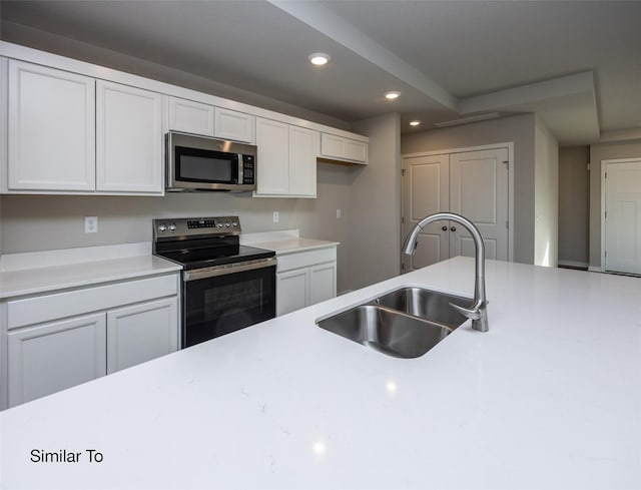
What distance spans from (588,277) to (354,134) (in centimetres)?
274

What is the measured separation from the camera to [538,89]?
3.46m

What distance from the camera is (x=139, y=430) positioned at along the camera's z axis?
24.0 inches

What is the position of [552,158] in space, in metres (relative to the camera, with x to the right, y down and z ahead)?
(3.73, -1.38, 5.43)

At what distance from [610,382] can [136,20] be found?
2.75 meters

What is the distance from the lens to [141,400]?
70 centimetres

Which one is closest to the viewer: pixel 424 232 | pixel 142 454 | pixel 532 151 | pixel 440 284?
pixel 142 454

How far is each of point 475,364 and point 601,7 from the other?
261cm

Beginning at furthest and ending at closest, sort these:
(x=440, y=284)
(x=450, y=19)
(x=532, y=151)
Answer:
(x=532, y=151), (x=450, y=19), (x=440, y=284)

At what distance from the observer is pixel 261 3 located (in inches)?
73.7

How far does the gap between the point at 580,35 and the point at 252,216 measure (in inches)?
118

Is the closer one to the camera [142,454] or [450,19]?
[142,454]

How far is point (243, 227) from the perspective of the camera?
10.7 ft

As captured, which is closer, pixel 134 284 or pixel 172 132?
pixel 134 284

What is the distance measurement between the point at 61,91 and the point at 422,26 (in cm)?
232

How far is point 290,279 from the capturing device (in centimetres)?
289

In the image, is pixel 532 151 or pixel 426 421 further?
pixel 532 151

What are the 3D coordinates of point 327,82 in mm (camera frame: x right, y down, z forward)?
(58, -1456, 3033)

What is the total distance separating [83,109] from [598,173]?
7.79 m

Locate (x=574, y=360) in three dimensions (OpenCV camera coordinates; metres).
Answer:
(0.68, 0.31, 0.90)

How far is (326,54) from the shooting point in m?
2.47

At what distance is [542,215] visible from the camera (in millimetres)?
4746

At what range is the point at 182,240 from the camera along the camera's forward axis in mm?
2688
